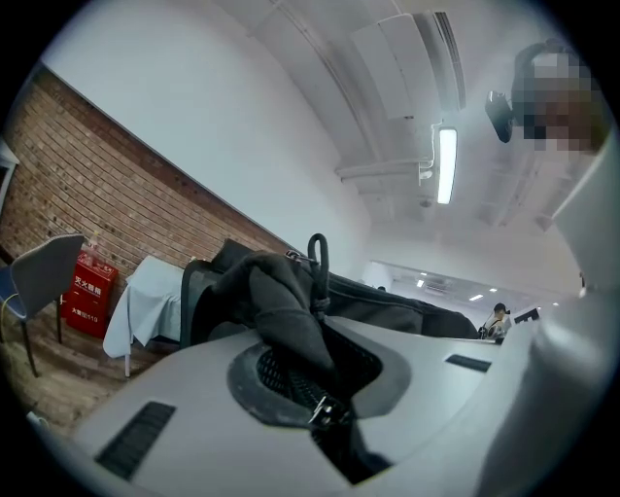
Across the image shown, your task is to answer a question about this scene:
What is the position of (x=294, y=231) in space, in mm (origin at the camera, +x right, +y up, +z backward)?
(-172, 189, -1649)

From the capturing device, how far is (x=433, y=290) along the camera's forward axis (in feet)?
11.97

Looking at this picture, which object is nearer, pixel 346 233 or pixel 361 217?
pixel 346 233

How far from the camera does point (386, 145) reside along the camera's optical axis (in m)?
1.63

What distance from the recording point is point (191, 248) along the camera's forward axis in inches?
40.11

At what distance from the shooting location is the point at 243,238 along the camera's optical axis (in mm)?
1345

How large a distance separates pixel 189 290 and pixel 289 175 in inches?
53.39

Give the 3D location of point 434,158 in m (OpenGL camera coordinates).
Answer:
(1.356, 0.975, -1.146)

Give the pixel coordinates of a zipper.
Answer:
(325, 408)

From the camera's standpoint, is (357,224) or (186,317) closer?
(186,317)

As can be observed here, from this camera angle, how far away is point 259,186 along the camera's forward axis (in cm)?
123.0

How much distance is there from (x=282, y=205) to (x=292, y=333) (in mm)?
1488

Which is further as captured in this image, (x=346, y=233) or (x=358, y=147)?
(x=346, y=233)

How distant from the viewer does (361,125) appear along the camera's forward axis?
1.43 m

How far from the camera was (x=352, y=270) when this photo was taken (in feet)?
9.69

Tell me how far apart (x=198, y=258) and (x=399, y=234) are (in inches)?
131.61

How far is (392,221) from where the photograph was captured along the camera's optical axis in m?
2.99

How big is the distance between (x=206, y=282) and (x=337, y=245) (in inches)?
79.63
